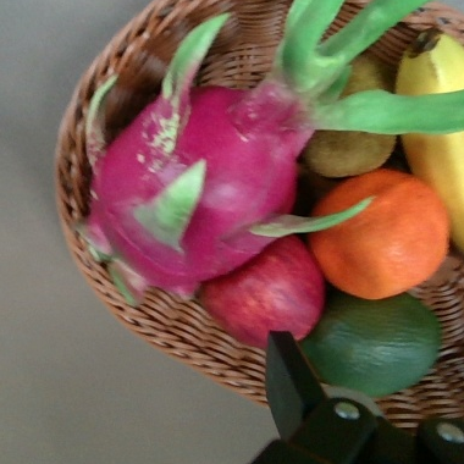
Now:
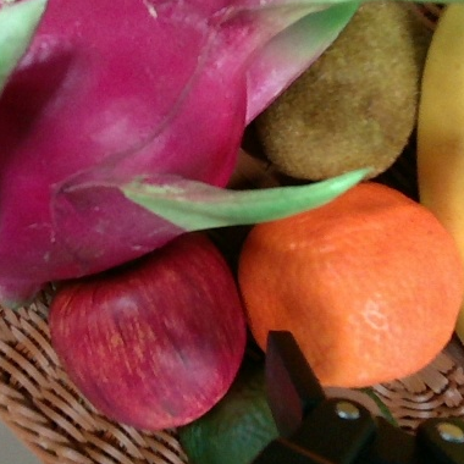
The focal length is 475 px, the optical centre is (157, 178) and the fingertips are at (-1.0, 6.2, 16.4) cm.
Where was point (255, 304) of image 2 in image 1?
[325, 261]
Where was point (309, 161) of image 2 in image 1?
[337, 169]
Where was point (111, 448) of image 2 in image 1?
[254, 365]
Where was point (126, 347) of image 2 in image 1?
[259, 305]
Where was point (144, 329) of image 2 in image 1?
[267, 292]
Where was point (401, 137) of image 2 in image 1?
[390, 141]
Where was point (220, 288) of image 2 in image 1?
[302, 257]
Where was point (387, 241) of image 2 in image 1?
[394, 210]
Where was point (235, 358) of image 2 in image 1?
[320, 295]
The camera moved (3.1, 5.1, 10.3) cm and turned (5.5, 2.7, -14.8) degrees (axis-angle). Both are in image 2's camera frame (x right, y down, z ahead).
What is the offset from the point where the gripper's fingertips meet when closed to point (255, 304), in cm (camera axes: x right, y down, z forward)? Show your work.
Match in image 1: (325, 261)
Lens distortion: small
Without the rotation = (325, 261) rotated by (-5.5, -2.7, 14.8) degrees = (272, 345)
Disparity in y = 345 - 304 = 41 px
Pixels from centre = 345 - 178 = 167 px
Depth = (focal length · move down - pixels from centre · move ahead) / disparity = (475 · 5.1 - 167 · 10.3) / 41 = (2422.5 - 1720.1) / 41 = 702.4 / 41 = 17.1 cm
Right of the camera = (x - centre x) · depth / focal length = (255 - 157) · 17.1 / 475 = 3.5 cm
Down from the camera = (y - centre y) · depth / focal length = (304 - 178) · 17.1 / 475 = 4.5 cm
Offset = (right, down, depth) - fingertips = (3.5, 4.5, 17.1) - (-1.0, 6.2, 16.4) = (4.5, -1.7, 0.7) cm
Is that point where the fingertips would close? maybe
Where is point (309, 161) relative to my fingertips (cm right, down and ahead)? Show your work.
Match in image 1: (337, 169)
Lens distortion: small
Without the rotation = (337, 169) rotated by (-5.5, -2.7, 14.8) degrees = (304, 257)
Disparity in y = 257 - 161 = 96 px
Pixels from centre = 257 - 178 = 79 px
Depth = (focal length · move down - pixels from centre · move ahead) / disparity = (475 · 5.1 - 79 · 10.3) / 96 = (2422.5 - 813.7) / 96 = 1608.8 / 96 = 16.8 cm
Right of the camera = (x - centre x) · depth / focal length = (309 - 157) · 16.8 / 475 = 5.4 cm
Down from the camera = (y - centre y) · depth / focal length = (161 - 178) · 16.8 / 475 = -0.6 cm
Offset = (right, down, depth) - fingertips = (5.4, -0.6, 16.8) - (-1.0, 6.2, 16.4) = (6.4, -6.8, 0.4) cm
Is that point where the fingertips would close? no
